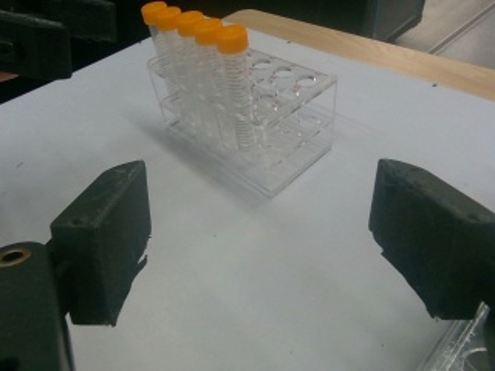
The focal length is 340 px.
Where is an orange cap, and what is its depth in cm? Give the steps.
Pixel: (232, 34)
Endpoints: (217, 39), (246, 39)
Size in pixels = 246 - 217 = 29 px
Physical size: about 1.9 cm
Distance from the camera = focal length * physical size / size in pixels = 340 * 1.9 / 29 = 22.3 cm
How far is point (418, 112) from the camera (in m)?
0.326
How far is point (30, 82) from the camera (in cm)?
49.1
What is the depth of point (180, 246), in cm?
25.3
